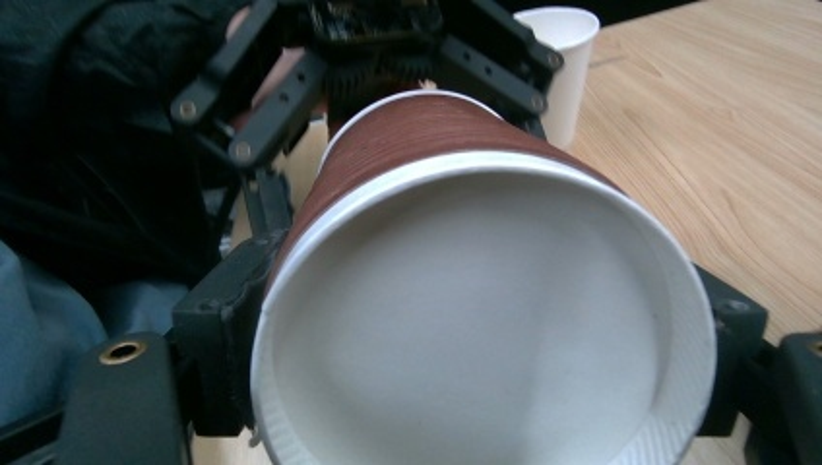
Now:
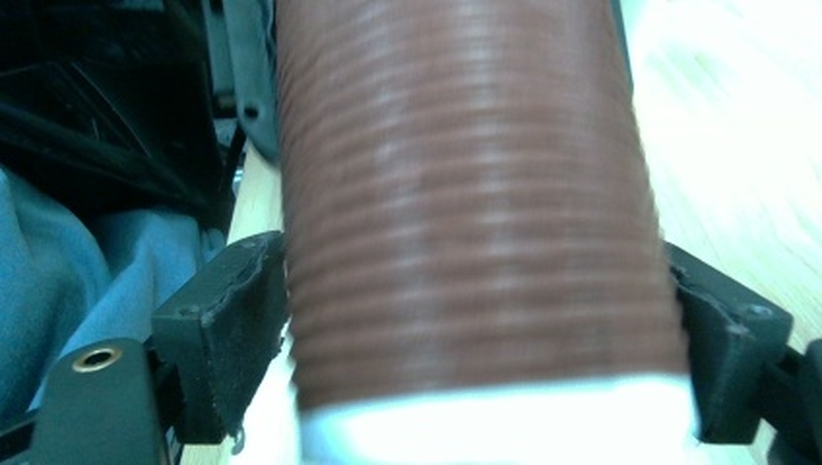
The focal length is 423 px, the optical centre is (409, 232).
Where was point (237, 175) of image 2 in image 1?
[223, 243]
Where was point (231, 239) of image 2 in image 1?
hidden
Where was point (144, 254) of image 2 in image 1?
[140, 321]
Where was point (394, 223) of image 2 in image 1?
moved
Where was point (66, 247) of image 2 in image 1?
[69, 319]
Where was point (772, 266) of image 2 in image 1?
hidden
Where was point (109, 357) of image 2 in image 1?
on the gripper
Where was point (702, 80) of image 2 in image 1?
[631, 130]
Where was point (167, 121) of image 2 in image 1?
[160, 198]
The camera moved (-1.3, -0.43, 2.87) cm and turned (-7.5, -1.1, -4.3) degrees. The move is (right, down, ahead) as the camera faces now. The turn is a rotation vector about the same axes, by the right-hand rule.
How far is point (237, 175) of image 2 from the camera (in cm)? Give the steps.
Same point in image 1: (223, 243)
Lens distortion: small
Corrected for the turn = (223, 243) rotated by (7.5, 1.1, 4.3) degrees = (233, 174)
Parallax in x = 233 - 237 = -4 px, too small to triangulate
Depth by eye: about 34.9 cm
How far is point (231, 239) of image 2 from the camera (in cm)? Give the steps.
Same point in image 1: hidden, so can't triangulate
Depth by eye: about 27.5 cm
